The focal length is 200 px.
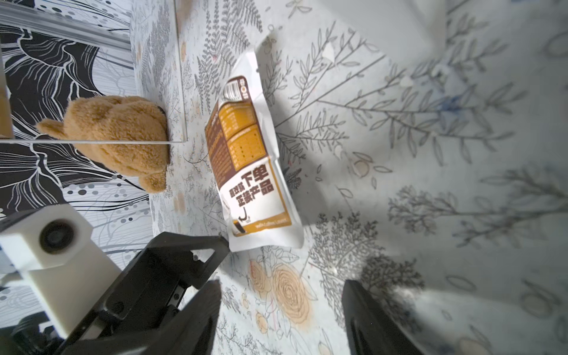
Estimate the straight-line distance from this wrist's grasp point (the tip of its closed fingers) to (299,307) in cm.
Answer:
5.3

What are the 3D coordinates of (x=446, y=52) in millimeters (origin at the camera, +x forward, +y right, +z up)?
(68, 56, 40)

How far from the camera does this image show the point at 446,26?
0.067 meters

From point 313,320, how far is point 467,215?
103mm

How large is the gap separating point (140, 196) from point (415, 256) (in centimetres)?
76.6

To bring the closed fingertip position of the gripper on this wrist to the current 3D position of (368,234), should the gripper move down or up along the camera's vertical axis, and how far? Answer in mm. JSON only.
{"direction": "up", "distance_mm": 25}

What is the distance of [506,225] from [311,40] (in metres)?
0.110

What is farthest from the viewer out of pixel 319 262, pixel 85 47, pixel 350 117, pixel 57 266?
pixel 85 47

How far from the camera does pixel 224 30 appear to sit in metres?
0.177

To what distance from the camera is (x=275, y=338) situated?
6.35 inches

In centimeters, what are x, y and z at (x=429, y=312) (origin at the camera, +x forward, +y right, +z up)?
(7.8, 5.9, -5.0)

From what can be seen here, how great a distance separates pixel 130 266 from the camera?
178mm

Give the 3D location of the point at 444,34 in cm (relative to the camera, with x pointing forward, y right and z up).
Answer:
(6.7, 5.6, 4.5)

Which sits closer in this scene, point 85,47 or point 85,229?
point 85,229

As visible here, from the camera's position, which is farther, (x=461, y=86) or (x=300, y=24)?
(x=300, y=24)

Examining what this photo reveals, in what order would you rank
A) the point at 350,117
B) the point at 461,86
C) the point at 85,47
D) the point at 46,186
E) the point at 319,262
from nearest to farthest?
1. the point at 461,86
2. the point at 350,117
3. the point at 319,262
4. the point at 46,186
5. the point at 85,47

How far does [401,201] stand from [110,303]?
207 mm

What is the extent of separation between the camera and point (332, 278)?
113 millimetres

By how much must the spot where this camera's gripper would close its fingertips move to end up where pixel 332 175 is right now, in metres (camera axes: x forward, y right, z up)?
(0.011, 0.027, 0.052)

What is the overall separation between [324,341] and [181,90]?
12.11 inches

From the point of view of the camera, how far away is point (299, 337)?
0.456 ft

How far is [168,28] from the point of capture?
0.982ft

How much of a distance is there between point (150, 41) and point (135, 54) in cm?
23.2

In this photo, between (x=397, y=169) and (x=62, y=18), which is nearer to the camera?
(x=397, y=169)

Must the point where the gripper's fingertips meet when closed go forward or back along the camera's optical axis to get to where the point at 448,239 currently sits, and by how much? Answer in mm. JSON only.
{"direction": "back", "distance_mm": 23}

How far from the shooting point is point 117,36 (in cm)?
60.8

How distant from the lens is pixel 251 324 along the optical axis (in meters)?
0.190
